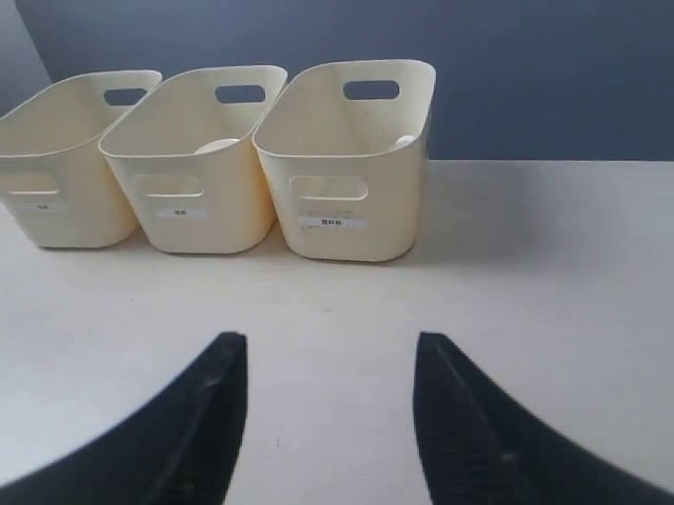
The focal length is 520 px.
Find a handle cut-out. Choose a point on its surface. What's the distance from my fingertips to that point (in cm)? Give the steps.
Where the fingertips would meet: pixel (333, 367), depth ≈ 12.0 cm
Handle cut-out: pixel (158, 184), depth ≈ 57.2 cm
Forward = object depth - fingertip depth = 57.2 - 12.0 = 45.2 cm
Right of the fingertips ≈ -19.4 cm
Down from the fingertips ≈ -8.2 cm
Distance = √(forward² + right² + down²) = √(45.2² + (-19.4)² + (-8.2)²) = 49.9 cm
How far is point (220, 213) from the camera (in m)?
0.571
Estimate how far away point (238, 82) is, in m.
0.725
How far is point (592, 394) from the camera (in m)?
0.415
